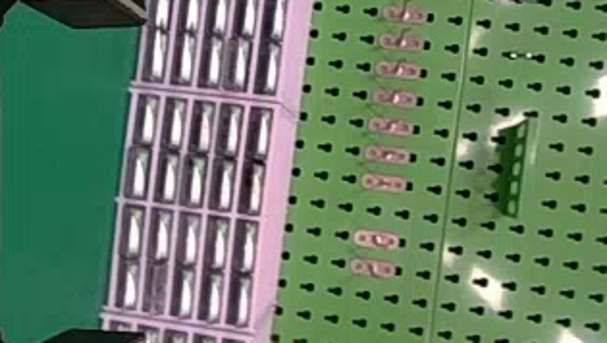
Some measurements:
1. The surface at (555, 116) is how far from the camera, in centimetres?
68.2 cm.
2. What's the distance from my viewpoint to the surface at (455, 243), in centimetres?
69.0 cm, roughly.
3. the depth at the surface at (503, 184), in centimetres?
The camera is 67.0 cm from the surface at (503, 184).
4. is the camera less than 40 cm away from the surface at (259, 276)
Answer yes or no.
No.
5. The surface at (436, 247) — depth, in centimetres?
The camera is 69.5 cm from the surface at (436, 247).
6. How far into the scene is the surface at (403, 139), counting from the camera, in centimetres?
Estimated at 71.1 cm.
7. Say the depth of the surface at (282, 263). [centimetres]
74.1 cm from the camera.
